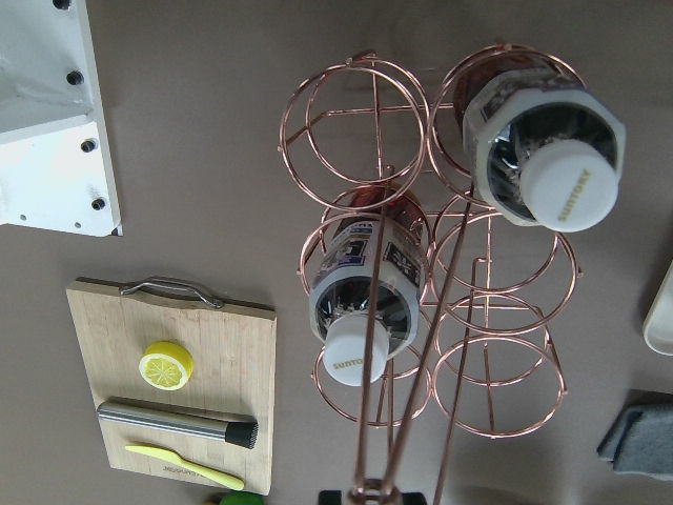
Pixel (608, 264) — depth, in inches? About 18.2in.
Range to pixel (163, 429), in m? About 0.611m.
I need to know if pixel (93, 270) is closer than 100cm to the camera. yes
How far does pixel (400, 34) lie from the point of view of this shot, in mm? I'd say 380mm.
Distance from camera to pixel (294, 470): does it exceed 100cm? no
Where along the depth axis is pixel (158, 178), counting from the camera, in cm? Depth: 46.9cm.
